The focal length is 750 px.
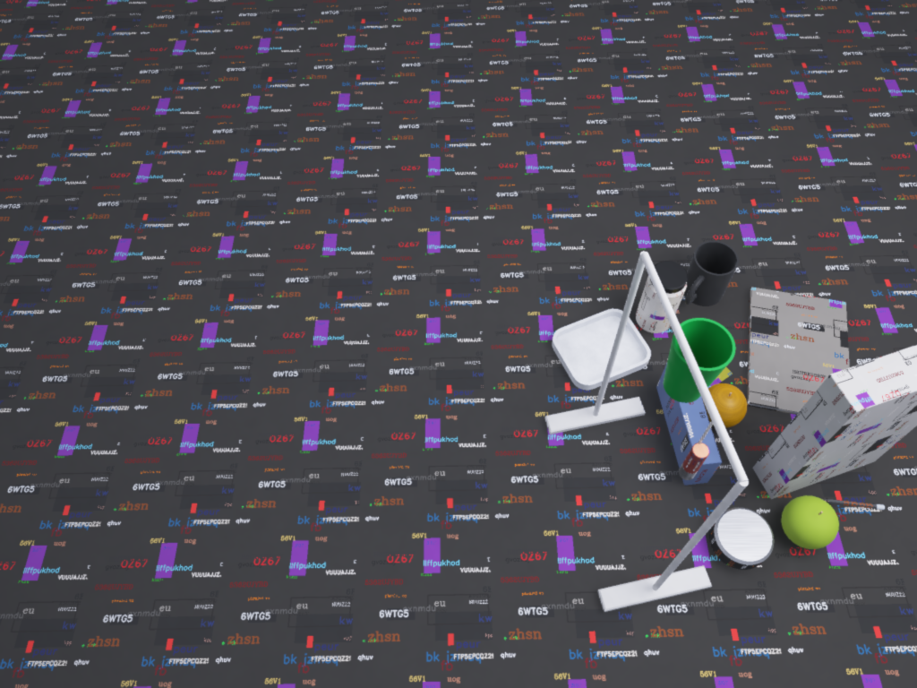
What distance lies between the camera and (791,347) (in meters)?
1.277

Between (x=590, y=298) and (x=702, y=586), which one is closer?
(x=702, y=586)

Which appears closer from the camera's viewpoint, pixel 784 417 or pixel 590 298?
pixel 784 417

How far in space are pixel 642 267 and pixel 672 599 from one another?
50.6cm

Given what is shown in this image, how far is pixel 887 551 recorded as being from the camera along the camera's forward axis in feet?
3.619

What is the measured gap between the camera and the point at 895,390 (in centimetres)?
90.3

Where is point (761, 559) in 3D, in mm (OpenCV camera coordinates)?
(432, 307, 1067)

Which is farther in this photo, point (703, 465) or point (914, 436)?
point (914, 436)

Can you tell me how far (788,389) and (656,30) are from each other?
0.953m

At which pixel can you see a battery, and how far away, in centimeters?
[693,461], 81.1 centimeters

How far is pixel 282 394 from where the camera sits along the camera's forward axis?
4.136ft

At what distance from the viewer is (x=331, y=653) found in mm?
1046

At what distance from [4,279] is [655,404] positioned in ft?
3.953

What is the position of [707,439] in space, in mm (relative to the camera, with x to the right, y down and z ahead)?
(369, 142, 1112)

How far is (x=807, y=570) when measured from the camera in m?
1.091

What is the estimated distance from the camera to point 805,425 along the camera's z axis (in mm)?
1000

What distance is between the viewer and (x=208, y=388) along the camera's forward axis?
4.167 feet

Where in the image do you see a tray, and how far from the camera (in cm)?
(594, 348), 129.1 cm

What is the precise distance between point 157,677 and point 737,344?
104.2cm
